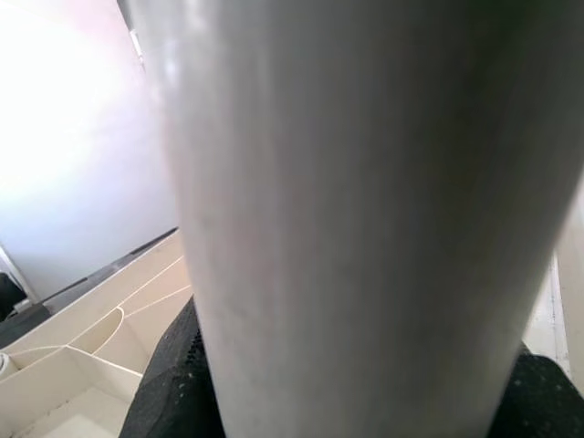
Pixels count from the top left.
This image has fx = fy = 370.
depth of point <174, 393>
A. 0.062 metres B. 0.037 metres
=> A
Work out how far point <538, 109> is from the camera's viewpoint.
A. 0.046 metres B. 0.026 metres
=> A
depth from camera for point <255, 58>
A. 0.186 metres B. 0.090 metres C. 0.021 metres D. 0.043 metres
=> D
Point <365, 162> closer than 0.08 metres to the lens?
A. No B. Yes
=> B
